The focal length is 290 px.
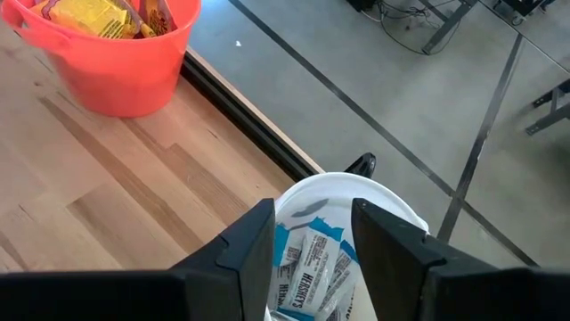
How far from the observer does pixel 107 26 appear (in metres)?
0.242

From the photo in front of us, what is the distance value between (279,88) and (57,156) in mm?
1489

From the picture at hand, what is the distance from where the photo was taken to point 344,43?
218.9 cm

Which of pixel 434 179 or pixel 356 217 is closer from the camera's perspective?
pixel 356 217

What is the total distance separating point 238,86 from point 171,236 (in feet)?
4.606

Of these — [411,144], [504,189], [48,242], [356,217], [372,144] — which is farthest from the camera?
[504,189]

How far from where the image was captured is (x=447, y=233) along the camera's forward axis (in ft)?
5.285

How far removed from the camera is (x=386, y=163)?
1707 mm

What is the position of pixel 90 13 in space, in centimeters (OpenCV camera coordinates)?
(-16.9, -12.3, 24.0)

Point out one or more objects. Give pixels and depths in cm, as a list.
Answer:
- white bucket [391, 201]: 23.7 cm
- orange bucket [116, 62]: 23.3 cm

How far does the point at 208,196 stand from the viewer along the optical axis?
0.981ft

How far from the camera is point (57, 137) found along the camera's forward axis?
0.273 metres

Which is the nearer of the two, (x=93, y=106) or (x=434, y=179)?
(x=93, y=106)

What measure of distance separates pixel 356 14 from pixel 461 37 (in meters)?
1.451

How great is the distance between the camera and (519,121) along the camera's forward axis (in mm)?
2647

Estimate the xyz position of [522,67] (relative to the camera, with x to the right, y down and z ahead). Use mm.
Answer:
(2713, -1092, 3363)

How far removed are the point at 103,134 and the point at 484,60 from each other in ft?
12.187

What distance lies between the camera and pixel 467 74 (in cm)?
273.4
